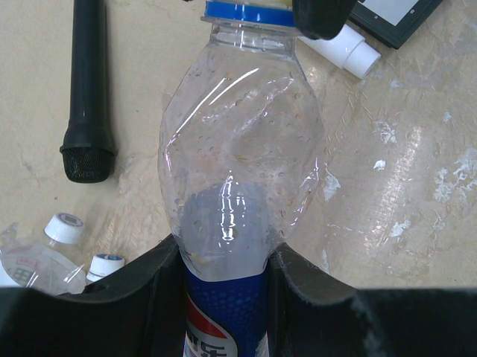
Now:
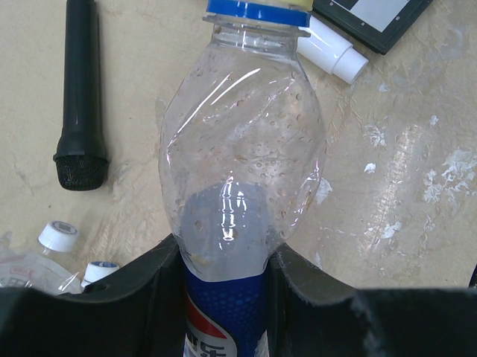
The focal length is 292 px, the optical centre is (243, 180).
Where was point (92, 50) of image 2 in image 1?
[99, 41]
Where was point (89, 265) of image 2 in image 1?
[95, 257]
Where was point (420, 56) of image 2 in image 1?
[434, 51]
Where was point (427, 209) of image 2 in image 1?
[437, 208]
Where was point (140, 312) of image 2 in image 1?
on the gripper
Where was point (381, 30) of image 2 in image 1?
[394, 24]
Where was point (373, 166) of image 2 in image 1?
[383, 163]
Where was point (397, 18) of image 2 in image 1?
[412, 11]
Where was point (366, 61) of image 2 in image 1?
[378, 55]
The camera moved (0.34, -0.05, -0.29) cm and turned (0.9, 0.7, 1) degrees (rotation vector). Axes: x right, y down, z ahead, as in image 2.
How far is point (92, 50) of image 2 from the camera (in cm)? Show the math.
In image 1: (99, 41)
Lens distortion: small
Without the rotation = (99, 41) rotated by (-0.9, -0.7, -1) degrees = (93, 48)
Shift in y = 48 - 50 = -2 px, too small to triangulate
Estimated depth ≈ 31.9 cm
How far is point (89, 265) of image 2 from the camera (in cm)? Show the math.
In image 1: (95, 257)
Lens distortion: small
Without the rotation = (95, 257) rotated by (-0.9, -0.7, -1) degrees = (91, 265)
Shift in x = 91 - 89 = 2 px, too small to triangulate
Estimated depth ≈ 28.0 cm
